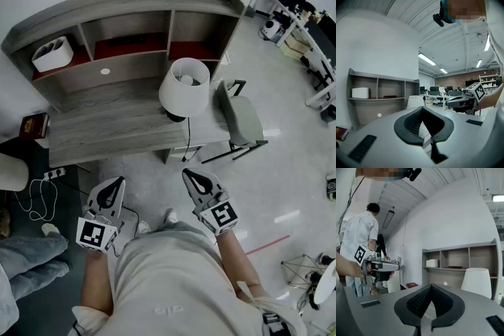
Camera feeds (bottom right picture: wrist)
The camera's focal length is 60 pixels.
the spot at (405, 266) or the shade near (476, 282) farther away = spot at (405, 266)
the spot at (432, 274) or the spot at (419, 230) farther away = spot at (419, 230)
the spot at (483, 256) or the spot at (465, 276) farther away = spot at (483, 256)
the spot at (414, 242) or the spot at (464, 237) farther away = spot at (414, 242)
